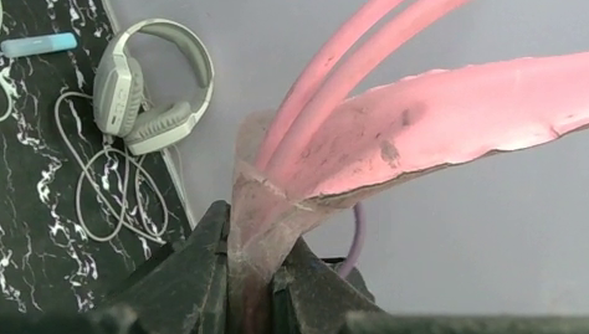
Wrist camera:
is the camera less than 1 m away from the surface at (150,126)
yes
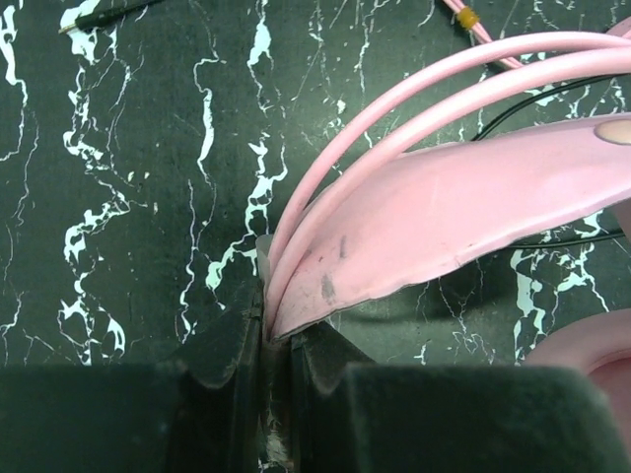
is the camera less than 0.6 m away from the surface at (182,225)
yes
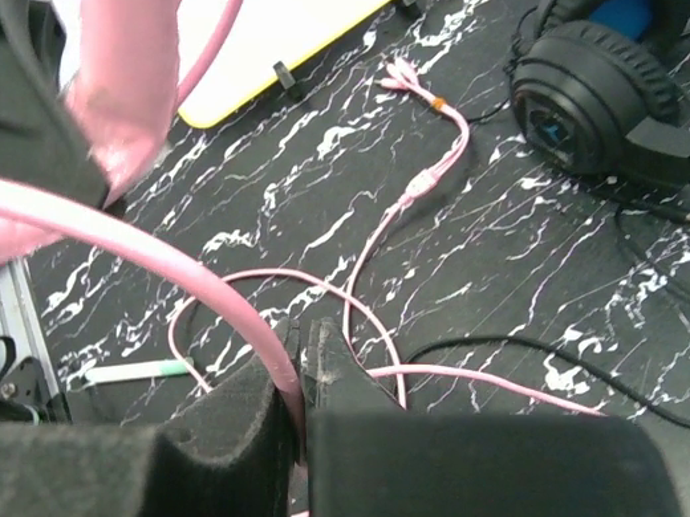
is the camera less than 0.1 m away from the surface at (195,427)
yes
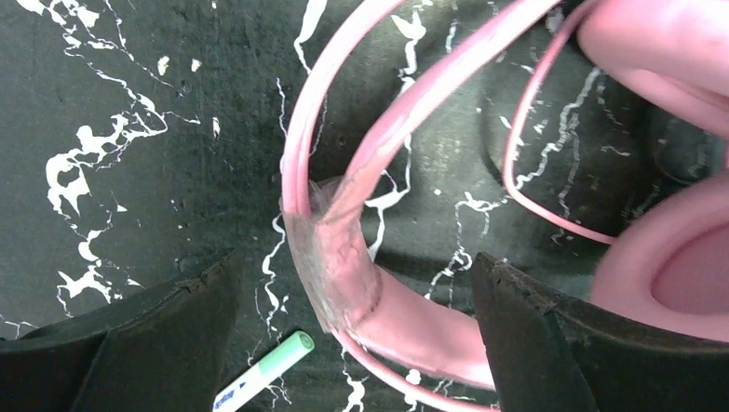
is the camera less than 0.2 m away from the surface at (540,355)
yes
